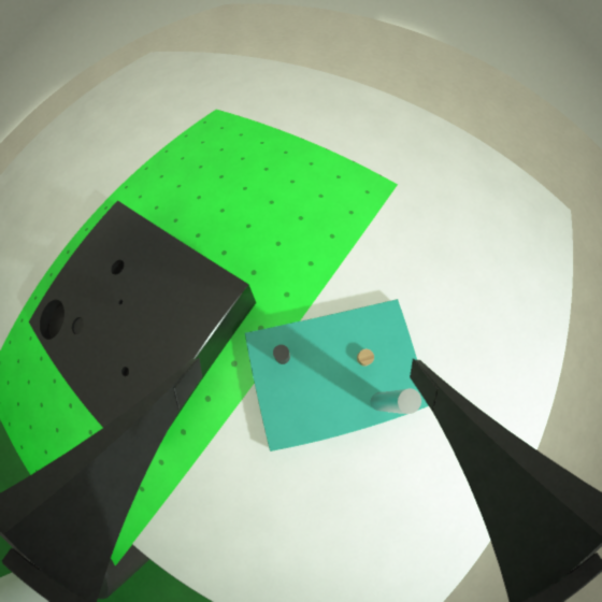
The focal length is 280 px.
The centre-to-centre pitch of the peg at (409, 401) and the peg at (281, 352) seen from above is 85 millimeters.
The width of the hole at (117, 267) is 15 millimeters.
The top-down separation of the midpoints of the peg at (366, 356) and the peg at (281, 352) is 65 millimeters.
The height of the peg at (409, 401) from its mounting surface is 63 millimeters.
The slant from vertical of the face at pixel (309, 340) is 90 deg.
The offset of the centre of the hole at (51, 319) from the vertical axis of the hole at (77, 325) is 42 millimeters.
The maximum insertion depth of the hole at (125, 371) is 8 millimeters.
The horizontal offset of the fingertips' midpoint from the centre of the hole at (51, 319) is 243 millimeters.
